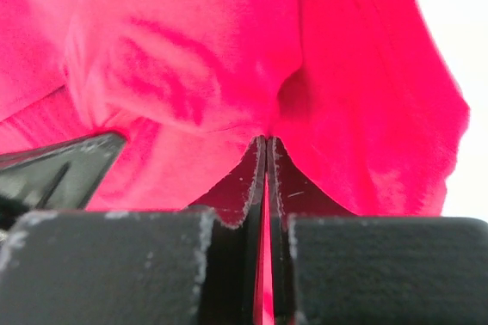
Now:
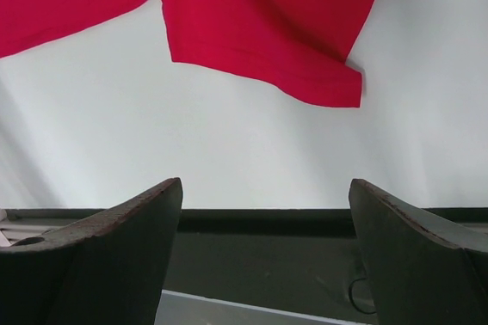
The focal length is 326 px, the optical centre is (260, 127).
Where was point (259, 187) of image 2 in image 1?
out of view
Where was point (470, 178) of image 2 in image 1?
out of view
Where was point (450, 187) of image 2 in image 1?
out of view
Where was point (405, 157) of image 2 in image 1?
out of view
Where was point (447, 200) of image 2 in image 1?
out of view
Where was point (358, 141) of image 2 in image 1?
out of view
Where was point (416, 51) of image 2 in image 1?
out of view
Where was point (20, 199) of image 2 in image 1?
out of view
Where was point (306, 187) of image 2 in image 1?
out of view
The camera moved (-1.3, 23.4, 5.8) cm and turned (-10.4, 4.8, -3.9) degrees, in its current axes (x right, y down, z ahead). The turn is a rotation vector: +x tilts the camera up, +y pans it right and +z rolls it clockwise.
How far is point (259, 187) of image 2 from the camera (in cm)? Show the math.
In image 1: out of view, so can't triangulate
Depth by eye ≈ 35.3 cm
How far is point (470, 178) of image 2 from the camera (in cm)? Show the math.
In image 1: out of view, so can't triangulate
Depth by eye ≈ 24.7 cm
